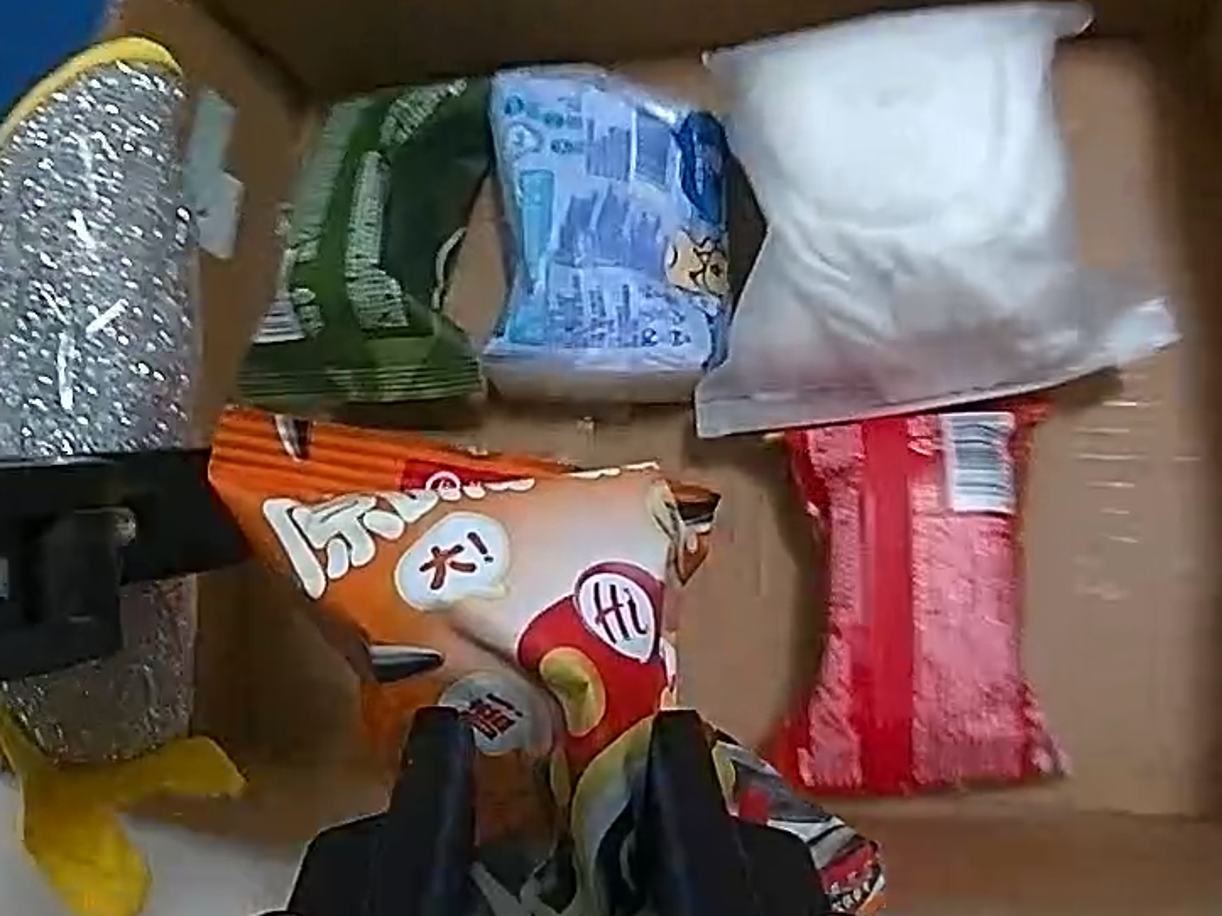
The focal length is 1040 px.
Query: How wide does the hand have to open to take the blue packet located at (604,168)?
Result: 6 centimetres
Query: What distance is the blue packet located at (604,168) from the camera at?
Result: 28 centimetres
